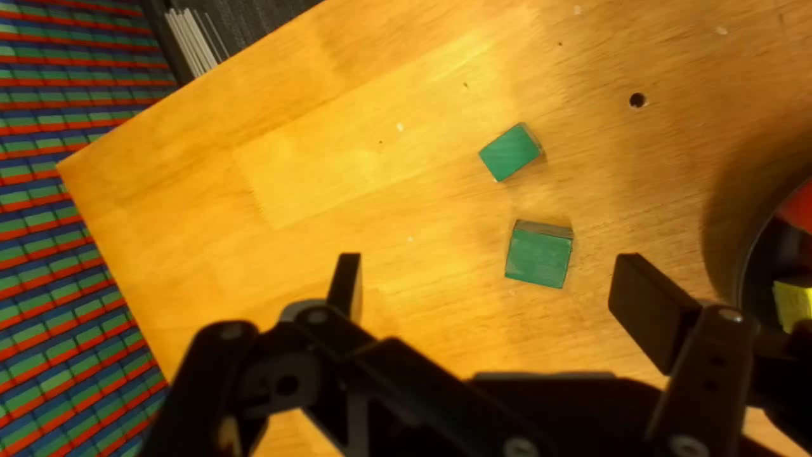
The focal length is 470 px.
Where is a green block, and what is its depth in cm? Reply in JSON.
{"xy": [540, 249], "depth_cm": 31.5}
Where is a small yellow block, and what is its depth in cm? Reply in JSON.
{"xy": [793, 287], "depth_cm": 27.7}
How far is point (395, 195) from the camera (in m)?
0.37
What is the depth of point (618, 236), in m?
0.32
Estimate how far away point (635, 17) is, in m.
0.29
